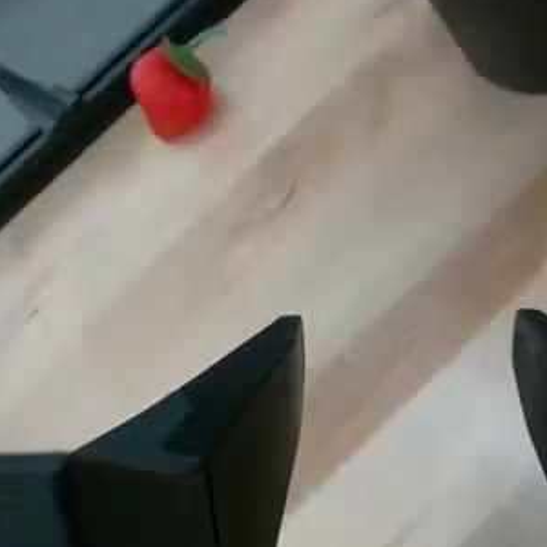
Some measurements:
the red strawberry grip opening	36 mm
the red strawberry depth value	279 mm
